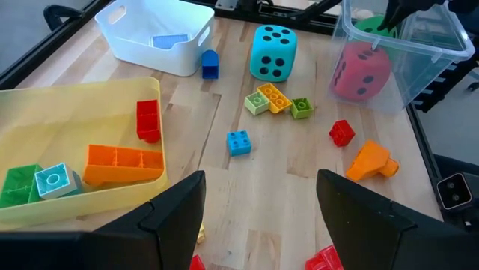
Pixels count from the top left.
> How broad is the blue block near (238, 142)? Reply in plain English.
The physical width of the blue block near (238, 142) comes out to 3.3 cm.
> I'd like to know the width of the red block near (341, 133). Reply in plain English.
The red block near (341, 133) measures 3.3 cm across.
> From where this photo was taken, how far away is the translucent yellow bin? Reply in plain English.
The depth of the translucent yellow bin is 39.3 cm.
